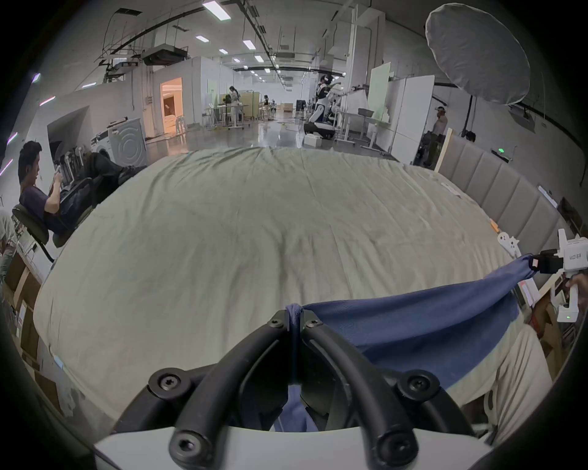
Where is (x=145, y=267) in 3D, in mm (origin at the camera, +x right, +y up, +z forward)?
(-292, -63, 258)

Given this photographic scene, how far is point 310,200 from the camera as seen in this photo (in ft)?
1.536

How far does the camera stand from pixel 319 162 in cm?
73.3

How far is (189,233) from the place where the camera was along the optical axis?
34.0cm

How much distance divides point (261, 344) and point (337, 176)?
0.647 m

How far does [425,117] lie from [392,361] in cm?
312.6

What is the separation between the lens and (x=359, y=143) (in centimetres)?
372.5

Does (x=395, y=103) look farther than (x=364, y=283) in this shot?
Yes

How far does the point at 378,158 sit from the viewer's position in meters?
0.932

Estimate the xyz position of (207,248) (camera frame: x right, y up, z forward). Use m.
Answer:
(-0.170, -0.024, 0.315)

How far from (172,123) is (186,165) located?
23.015ft

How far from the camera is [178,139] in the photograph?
3774 millimetres

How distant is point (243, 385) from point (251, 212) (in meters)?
0.387

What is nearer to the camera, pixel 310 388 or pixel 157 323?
pixel 310 388

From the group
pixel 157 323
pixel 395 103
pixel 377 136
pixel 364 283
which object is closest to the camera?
pixel 157 323

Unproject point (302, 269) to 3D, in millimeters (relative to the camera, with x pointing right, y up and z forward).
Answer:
(13, -57, 295)

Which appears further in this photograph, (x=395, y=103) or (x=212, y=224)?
(x=395, y=103)

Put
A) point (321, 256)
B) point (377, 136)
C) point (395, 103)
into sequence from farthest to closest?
1. point (377, 136)
2. point (395, 103)
3. point (321, 256)

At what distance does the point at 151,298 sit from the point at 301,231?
0.318m

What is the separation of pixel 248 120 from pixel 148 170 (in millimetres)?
6561

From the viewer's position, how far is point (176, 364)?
0.155 meters

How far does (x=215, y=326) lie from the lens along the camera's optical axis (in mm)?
208

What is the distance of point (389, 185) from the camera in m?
0.619
